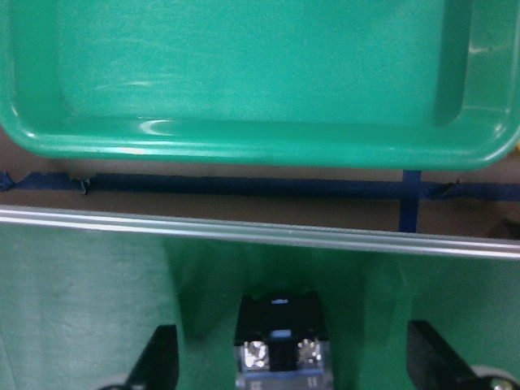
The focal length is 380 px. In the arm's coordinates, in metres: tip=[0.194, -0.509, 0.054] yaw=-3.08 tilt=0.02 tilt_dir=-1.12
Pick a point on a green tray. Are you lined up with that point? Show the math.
Green tray: at (338, 83)
Going straight down, the gripper lands at: (289, 331)
Error right in the picture ~ 0.030 m
Error up in the picture ~ 0.111 m
Picture right, in the arm's axes = (cos(yaw), sin(yaw)) = (cos(-3.08), sin(-3.08)) = (-0.998, -0.062)
Picture up, in the arm's axes = (-sin(yaw), cos(yaw)) = (0.062, -0.998)
Move = error right * picture right + error up * picture up = 0.030 * (-0.998, -0.062) + 0.111 * (0.062, -0.998) = (-0.023, -0.113) m
New position = tip + move = (0.194, -0.509) + (-0.023, -0.113) = (0.171, -0.622) m
Length of the move = sqrt((-0.023)**2 + (-0.113)**2) = 0.115 m
Lined up (within 0.02 m)? 0.115 >= 0.02, so no
